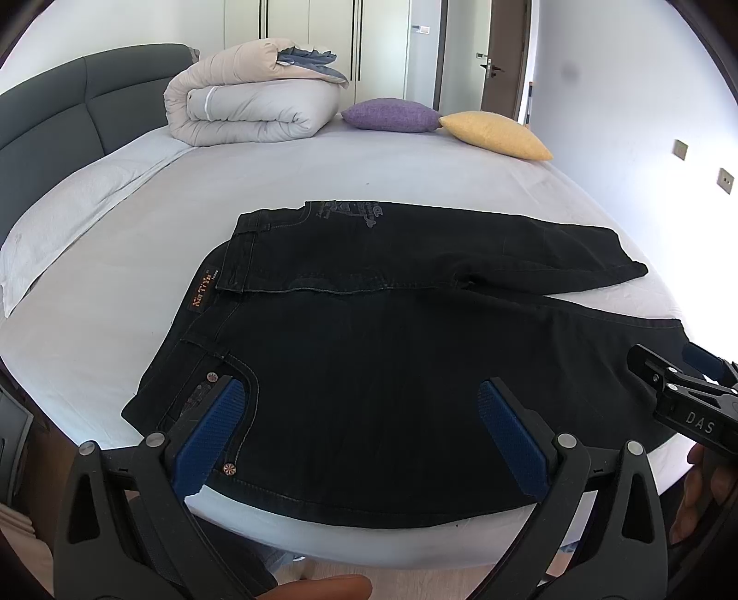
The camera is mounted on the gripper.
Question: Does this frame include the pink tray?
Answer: no

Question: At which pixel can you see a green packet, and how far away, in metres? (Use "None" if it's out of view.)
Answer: None

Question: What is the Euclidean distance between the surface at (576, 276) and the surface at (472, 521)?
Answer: 0.387 meters

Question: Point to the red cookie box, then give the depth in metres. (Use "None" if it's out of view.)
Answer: None

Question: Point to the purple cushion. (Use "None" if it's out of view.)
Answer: (392, 116)

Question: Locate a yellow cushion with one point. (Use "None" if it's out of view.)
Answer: (498, 134)

